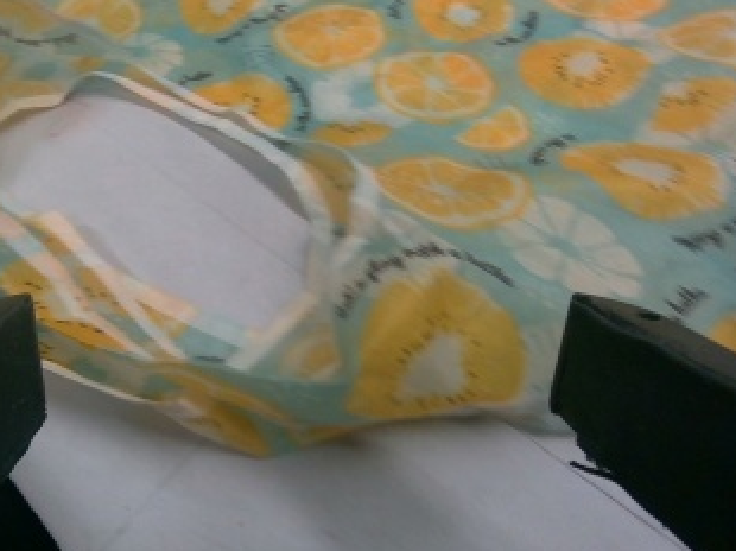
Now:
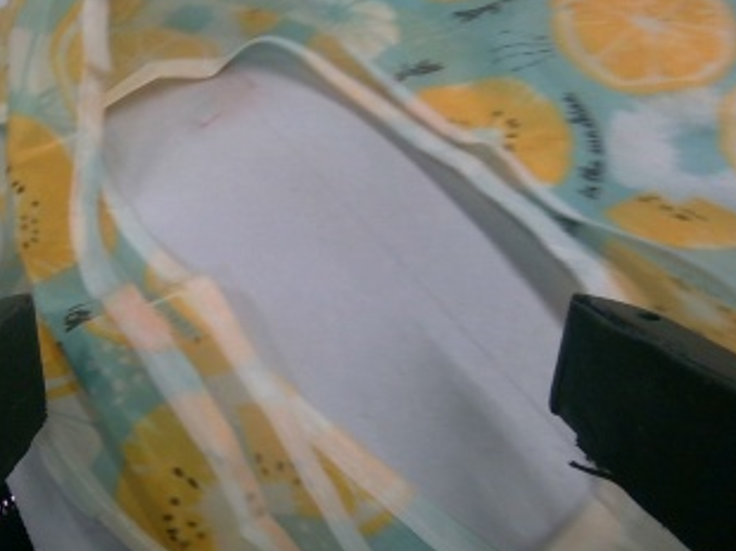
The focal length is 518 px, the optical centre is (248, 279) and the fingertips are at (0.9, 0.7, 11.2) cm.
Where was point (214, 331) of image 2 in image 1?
[59, 235]
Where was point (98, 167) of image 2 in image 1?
out of view
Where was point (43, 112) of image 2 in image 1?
out of view
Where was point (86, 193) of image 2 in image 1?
out of view
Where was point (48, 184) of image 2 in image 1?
out of view
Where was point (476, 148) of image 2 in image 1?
[227, 114]
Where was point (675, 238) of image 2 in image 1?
[345, 141]
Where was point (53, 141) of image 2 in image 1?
out of view
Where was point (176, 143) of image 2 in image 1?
[36, 149]
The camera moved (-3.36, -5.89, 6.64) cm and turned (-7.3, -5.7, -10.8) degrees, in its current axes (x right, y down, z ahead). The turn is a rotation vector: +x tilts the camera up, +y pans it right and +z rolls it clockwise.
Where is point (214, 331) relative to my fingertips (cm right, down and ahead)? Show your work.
Match in image 1: (59, 235)
Lens distortion: small
With the camera's turn undone = (59, 235) rotated by (7.3, 5.7, 10.8) degrees = (129, 140)
Disparity in y = 140 - 331 = -191 px
Pixels from centre = 140 - 279 = -139 px
Depth = (focal length * move down - pixels from centre * move ahead) / disparity = (518 * (-5.89) - (-139) * 6.64) / (-191) = (-3051.02 - (-922.96)) / (-191) = -2128.06 / (-191) = 11.1 cm
Right of the camera = (x - centre x) * depth / focal length = (214 - 248) * 11.1 / 518 = -0.7 cm
Down from the camera = (y - centre y) * depth / focal length = (331 - 279) * 11.1 / 518 = 1.1 cm
From the fingertips = (right, down, depth) - fingertips = (-0.7, 1.1, 11.1) - (0.9, 0.7, 11.2) = (-1.6, 0.4, -0.1) cm
Between the fingers? yes
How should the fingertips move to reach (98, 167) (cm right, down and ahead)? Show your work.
Match in image 1: out of view, so can't triangulate
Depth: about 13.7 cm
Right of the camera = (x - centre x) * depth / focal length = (98 - 248) * 13.7 / 518 = -4.0 cm
Down from the camera = (y - centre y) * depth / focal length = (167 - 279) * 13.7 / 518 = -3.0 cm
From the fingertips = (right, down, depth) - fingertips = (-4.0, -3.0, 13.7) - (0.9, 0.7, 11.2) = (-4.9, -3.7, 2.5) cm
Between the fingers? no
